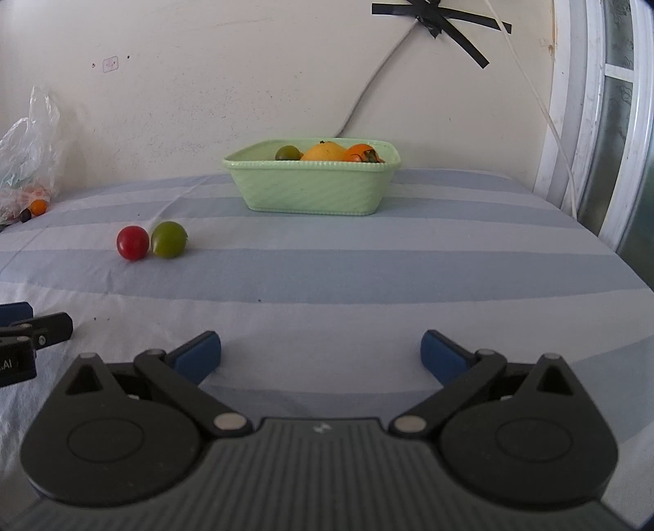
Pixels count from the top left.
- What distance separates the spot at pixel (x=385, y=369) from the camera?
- 138 mm, roughly.
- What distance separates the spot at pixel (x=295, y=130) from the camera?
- 416 mm, roughly.
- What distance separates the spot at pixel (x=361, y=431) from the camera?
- 54 mm, roughly.
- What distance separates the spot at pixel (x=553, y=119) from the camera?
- 368 mm, roughly.
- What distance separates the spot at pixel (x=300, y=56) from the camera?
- 352 mm, roughly.
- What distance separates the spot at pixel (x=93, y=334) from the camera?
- 149 mm, roughly.
